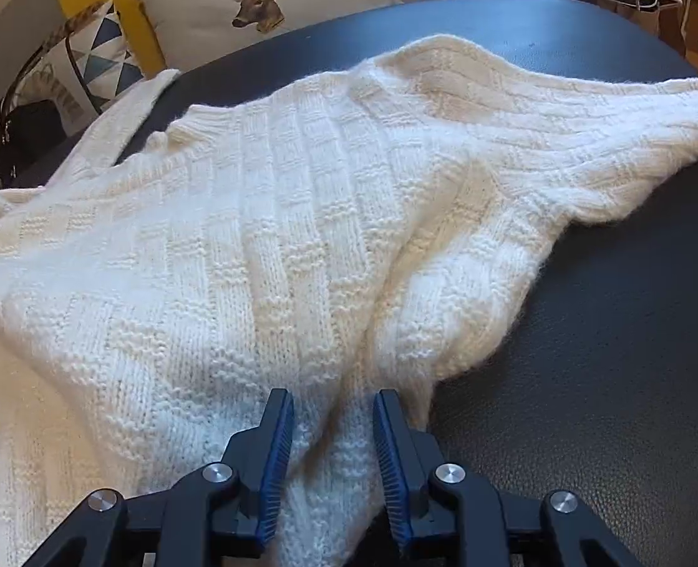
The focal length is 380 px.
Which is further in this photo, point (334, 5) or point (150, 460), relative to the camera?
point (334, 5)

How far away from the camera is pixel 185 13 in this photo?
600mm

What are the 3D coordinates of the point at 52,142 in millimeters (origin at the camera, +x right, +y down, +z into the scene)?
(-674, -331, 645)

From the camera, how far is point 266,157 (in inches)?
7.63

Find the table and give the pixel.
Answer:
[684,330]

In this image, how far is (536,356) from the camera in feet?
0.455

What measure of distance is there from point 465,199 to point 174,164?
0.580 feet

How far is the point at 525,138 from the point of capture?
18.2cm

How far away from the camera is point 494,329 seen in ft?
0.422

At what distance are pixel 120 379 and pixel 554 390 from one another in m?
0.160

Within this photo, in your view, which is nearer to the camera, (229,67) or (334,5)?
(229,67)

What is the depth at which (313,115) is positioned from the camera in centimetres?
21.0

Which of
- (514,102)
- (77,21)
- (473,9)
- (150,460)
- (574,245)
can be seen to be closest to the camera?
(150,460)

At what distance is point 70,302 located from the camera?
0.136 metres

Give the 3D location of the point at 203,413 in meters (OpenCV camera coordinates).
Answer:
(-0.048, 0.043, 0.116)

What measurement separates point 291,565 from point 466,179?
16.3 centimetres

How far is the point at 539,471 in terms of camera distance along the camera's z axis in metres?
0.114
